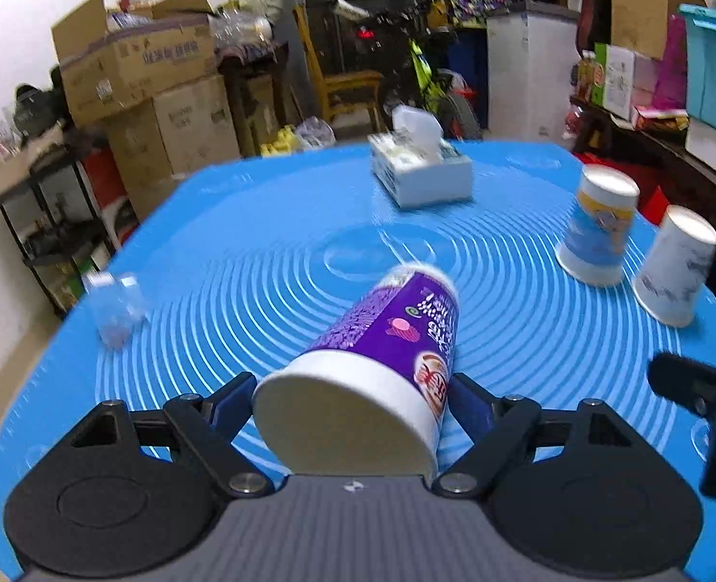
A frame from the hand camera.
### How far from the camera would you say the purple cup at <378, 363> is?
About 12 centimetres.

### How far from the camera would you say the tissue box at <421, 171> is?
About 35 centimetres.

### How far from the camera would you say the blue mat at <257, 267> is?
About 32 centimetres.

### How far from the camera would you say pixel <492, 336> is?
About 23 centimetres.

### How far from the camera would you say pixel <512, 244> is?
About 31 centimetres.

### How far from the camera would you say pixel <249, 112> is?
About 126 centimetres.

